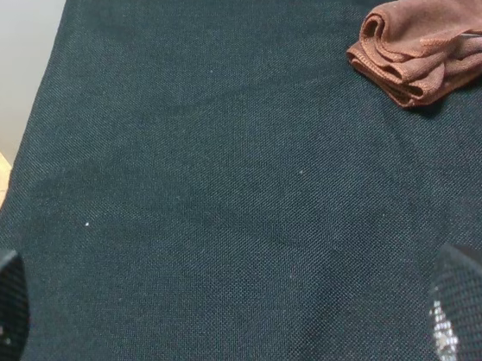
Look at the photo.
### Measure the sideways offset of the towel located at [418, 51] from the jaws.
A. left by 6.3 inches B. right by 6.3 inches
B. right by 6.3 inches

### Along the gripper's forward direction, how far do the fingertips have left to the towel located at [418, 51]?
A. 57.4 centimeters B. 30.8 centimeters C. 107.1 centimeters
B. 30.8 centimeters

